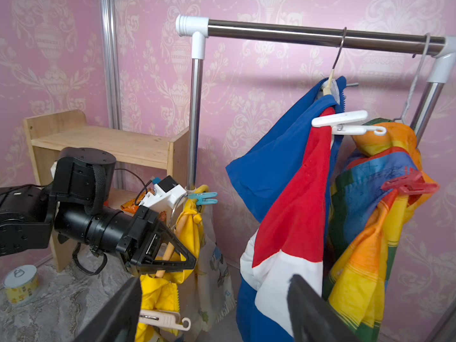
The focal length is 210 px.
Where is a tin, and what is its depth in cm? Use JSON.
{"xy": [21, 283], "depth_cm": 60.6}
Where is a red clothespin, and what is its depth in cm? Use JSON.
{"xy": [411, 185], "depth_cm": 24.9}
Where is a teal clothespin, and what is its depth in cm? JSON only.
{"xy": [205, 197], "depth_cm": 40.6}
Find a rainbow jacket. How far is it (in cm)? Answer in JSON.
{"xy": [368, 242], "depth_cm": 23.5}
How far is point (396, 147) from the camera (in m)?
0.28
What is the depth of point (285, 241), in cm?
25.3
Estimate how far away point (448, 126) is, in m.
0.46
